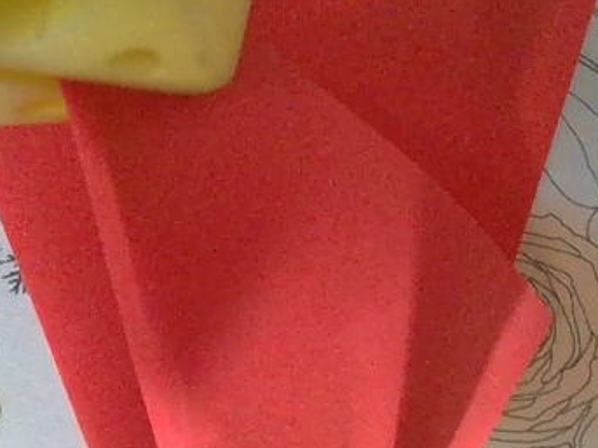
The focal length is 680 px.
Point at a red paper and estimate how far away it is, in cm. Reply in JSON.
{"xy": [290, 335], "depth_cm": 8.4}
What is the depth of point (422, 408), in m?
0.094
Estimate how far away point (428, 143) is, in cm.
11.3
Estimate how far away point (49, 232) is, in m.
0.114
